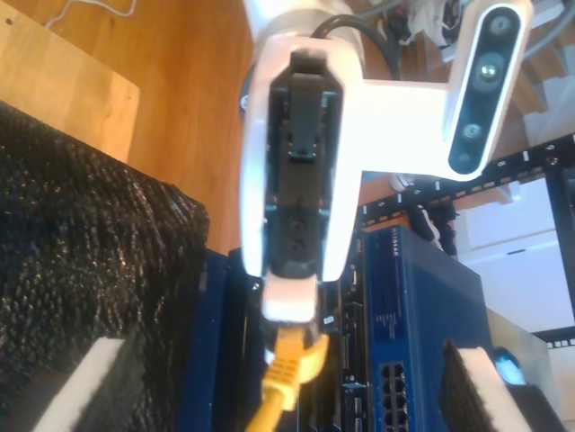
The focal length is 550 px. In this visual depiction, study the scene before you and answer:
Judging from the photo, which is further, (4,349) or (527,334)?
(527,334)

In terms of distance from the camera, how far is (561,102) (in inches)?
133.39

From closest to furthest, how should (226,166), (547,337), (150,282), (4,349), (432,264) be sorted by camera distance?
(4,349)
(150,282)
(432,264)
(547,337)
(226,166)

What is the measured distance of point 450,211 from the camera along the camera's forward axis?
3.309 m

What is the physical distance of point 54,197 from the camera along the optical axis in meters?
0.508

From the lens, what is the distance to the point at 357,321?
0.568 meters

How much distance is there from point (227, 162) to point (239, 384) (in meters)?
1.507

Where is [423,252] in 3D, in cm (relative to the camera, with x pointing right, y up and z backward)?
(14.6, -4.3, -62.0)

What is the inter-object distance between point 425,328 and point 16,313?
38.5 cm

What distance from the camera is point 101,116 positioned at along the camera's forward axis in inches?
27.97

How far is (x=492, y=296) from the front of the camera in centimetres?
315.1

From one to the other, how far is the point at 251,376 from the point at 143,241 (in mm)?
211

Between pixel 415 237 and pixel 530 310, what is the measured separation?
268.5 cm

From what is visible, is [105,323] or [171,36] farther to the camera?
[171,36]

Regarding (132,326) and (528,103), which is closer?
(132,326)

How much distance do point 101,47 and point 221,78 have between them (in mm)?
530

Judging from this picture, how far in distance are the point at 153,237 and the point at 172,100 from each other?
4.814 feet

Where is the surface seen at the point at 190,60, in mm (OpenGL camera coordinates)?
(-403, 593, -2127)

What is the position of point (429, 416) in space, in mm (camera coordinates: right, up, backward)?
(129, -192, -525)

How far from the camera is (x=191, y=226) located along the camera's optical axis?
0.636 metres

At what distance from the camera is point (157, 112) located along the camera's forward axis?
1880mm

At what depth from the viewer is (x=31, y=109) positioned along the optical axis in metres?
0.632

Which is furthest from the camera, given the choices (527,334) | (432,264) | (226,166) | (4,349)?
(226,166)
